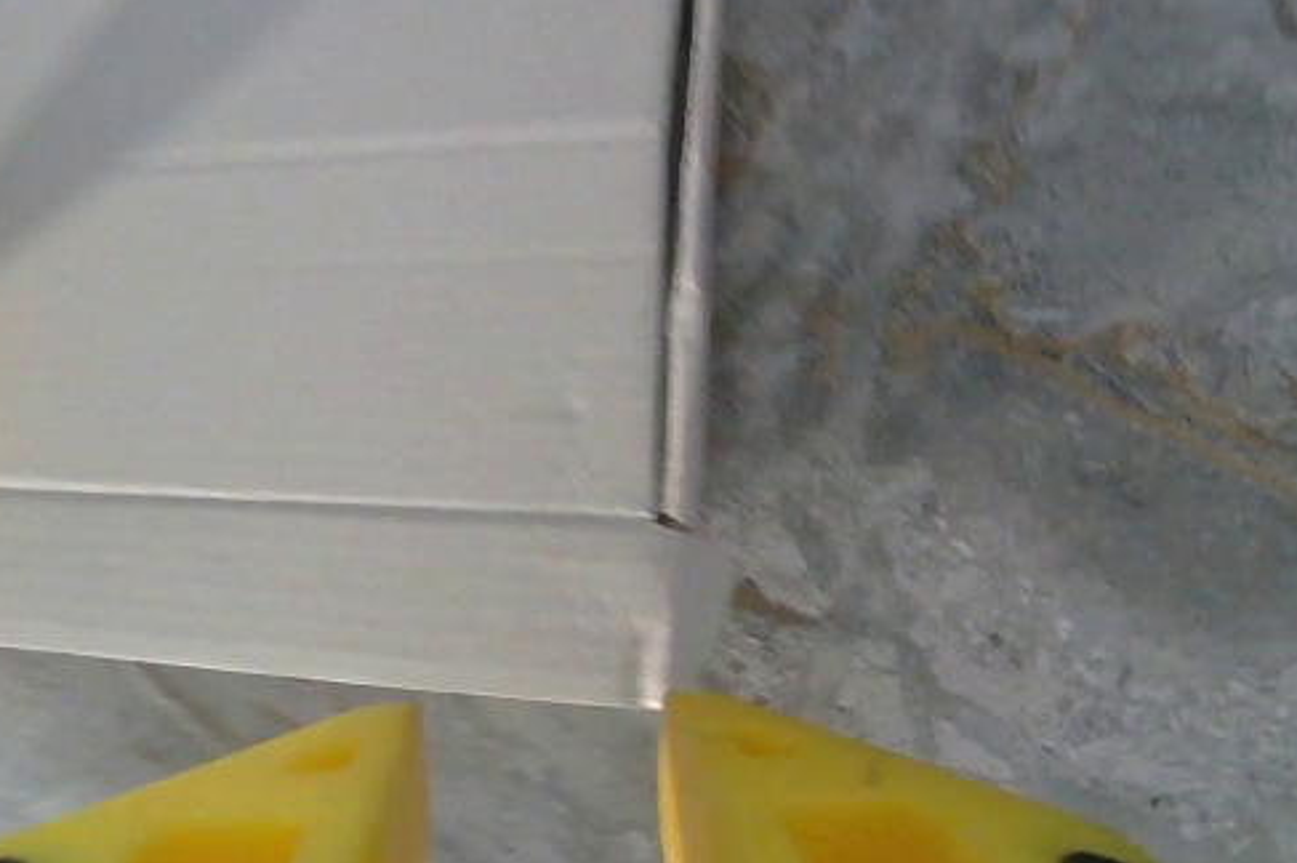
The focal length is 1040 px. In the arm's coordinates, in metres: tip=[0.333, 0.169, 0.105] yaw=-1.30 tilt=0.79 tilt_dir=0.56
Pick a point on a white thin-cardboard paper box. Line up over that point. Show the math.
White thin-cardboard paper box: pixel (272, 169)
Where the gripper would land: (688, 715)
Error right in the picture ≈ -0.063 m
Error up in the picture ≈ 0.094 m
Picture right, in the arm's axes = (cos(yaw), sin(yaw)) = (cos(-1.30), sin(-1.30)) = (0.267, -0.964)
Picture up, in the arm's axes = (-sin(yaw), cos(yaw)) = (0.964, 0.267)
Move = error right * picture right + error up * picture up = -0.063 * (0.267, -0.964) + 0.094 * (0.964, 0.267) = (0.074, 0.086) m
New position = tip + move = (0.333, 0.169) + (0.074, 0.086) = (0.407, 0.255) m
Distance to move = sqrt(0.074^2 + 0.086^2) = 0.113 m
Already lined up (within 0.02 m)? 0.113 >= 0.02, so no
